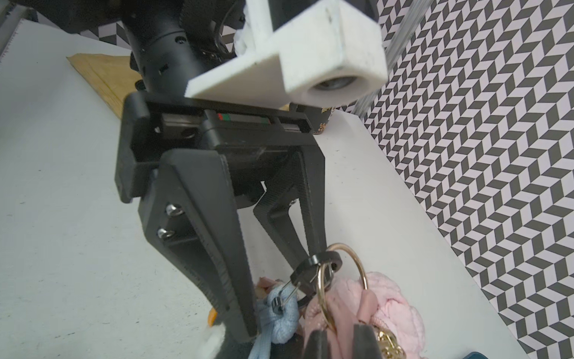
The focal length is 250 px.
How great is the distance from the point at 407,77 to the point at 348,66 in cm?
68.9

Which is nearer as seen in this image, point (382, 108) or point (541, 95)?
point (541, 95)

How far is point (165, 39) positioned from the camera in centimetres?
15.0

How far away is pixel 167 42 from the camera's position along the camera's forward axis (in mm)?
149

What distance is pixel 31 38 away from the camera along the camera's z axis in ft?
1.399

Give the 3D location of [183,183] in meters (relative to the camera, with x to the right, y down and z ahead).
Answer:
(-0.041, 0.002, 0.108)

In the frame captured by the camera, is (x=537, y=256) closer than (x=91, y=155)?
No

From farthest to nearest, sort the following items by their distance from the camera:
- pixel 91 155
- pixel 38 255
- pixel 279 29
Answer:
pixel 91 155, pixel 38 255, pixel 279 29

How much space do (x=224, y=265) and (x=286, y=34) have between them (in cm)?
8.6

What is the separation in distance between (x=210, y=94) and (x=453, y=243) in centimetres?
59.9

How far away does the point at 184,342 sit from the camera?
0.232 metres

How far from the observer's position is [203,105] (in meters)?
0.125

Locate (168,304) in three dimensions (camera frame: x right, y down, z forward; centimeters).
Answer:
(-11.0, 11.0, 24.8)

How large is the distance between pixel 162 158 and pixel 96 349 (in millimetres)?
191

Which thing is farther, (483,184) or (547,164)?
(483,184)

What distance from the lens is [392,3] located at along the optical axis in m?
0.640

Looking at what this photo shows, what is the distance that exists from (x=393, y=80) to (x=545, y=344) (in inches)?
24.85

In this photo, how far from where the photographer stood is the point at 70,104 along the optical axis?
36.8 centimetres

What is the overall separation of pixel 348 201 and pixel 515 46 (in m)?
0.423

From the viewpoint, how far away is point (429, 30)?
604mm

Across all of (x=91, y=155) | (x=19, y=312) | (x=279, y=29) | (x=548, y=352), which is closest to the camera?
(x=279, y=29)

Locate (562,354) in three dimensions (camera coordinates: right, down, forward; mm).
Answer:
(460, 273, 359)

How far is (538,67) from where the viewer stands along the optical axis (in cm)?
41.3
